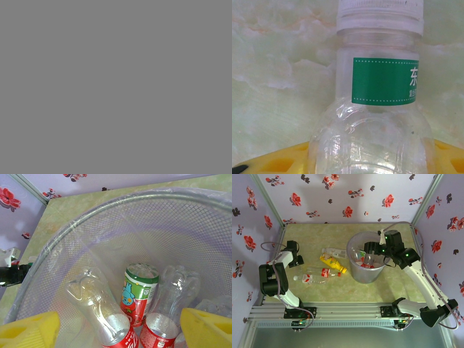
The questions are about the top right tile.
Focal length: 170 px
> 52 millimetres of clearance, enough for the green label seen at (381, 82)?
Yes
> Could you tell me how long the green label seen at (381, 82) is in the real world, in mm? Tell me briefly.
around 32 millimetres
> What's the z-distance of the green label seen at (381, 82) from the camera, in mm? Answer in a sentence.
It's 77 millimetres away.
